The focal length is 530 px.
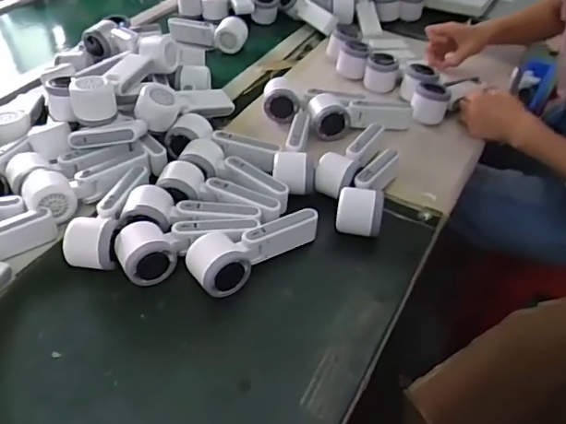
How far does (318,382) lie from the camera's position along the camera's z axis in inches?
20.66

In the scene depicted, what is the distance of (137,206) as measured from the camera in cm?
64.5

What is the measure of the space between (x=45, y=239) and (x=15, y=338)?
0.456 feet

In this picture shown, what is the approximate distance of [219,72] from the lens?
3.667 feet

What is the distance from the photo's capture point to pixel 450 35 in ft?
3.035

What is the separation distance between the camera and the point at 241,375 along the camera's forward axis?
20.73 inches

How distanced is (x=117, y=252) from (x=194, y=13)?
741 millimetres

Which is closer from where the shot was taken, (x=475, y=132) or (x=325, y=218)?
(x=325, y=218)

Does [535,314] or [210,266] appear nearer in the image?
[210,266]

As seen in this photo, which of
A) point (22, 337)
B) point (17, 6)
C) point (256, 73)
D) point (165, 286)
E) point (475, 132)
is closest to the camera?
point (22, 337)

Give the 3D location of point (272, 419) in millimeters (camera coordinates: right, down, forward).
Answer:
(-10, 195, 495)

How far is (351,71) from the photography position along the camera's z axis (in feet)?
3.128

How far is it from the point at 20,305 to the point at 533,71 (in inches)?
73.69

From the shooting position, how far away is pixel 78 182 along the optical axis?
685mm

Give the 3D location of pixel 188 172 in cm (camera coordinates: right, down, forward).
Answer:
(-12.6, -5.3, 70.7)

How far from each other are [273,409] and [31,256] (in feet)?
1.162

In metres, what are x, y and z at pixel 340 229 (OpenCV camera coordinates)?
(0.073, 0.023, 0.673)

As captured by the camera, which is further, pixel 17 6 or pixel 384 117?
pixel 17 6

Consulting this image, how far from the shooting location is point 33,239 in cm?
64.0

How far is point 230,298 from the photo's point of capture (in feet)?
1.971

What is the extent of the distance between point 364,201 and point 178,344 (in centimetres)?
27.6

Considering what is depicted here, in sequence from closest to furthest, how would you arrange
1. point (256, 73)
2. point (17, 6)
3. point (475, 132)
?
point (475, 132), point (256, 73), point (17, 6)

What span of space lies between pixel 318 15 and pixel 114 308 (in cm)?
76.9
